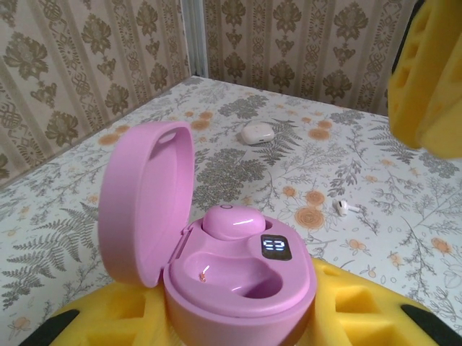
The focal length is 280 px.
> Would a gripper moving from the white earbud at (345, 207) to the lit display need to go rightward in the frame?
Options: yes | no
no
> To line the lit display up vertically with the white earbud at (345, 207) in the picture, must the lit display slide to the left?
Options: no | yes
no
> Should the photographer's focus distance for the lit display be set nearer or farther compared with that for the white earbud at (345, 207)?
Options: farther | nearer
nearer
